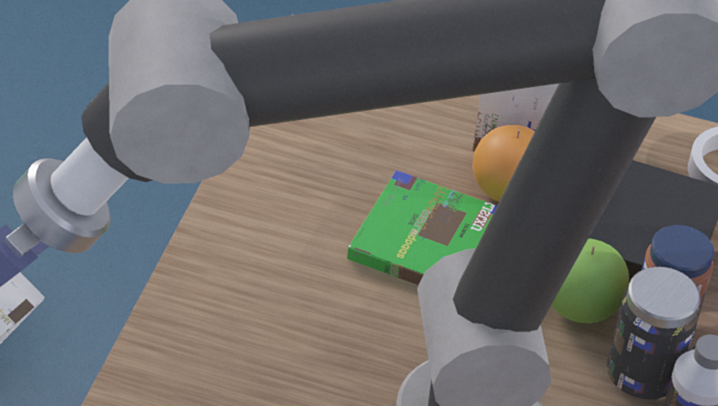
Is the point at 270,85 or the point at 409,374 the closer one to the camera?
the point at 270,85

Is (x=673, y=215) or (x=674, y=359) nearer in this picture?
(x=674, y=359)

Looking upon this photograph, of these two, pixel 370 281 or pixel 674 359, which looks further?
pixel 370 281

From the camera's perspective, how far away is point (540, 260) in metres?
1.584

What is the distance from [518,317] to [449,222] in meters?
0.342

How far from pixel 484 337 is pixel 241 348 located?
1.007 ft

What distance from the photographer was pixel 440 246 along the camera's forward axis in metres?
1.938

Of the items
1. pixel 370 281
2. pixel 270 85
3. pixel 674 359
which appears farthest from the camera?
pixel 370 281

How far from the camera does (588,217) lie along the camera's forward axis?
1.557 meters

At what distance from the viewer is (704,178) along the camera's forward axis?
2.030 meters

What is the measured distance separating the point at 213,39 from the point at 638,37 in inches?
12.28

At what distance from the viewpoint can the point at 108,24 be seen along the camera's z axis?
351.7 cm

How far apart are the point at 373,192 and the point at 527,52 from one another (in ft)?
1.971

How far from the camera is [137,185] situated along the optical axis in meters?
3.237

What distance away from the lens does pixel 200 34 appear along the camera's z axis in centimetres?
144.5

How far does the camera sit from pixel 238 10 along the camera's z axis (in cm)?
357.0

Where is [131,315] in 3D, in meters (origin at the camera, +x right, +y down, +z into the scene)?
(-0.218, 0.108, 1.870)

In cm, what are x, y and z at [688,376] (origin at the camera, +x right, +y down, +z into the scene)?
(29.5, 15.5, 174.4)

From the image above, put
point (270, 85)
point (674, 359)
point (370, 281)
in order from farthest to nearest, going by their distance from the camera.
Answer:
point (370, 281), point (674, 359), point (270, 85)

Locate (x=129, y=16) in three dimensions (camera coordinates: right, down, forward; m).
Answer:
(-0.173, -0.141, 1.472)

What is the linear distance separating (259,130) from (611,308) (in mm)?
436

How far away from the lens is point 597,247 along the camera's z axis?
6.139 feet

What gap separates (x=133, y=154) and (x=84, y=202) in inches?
3.59
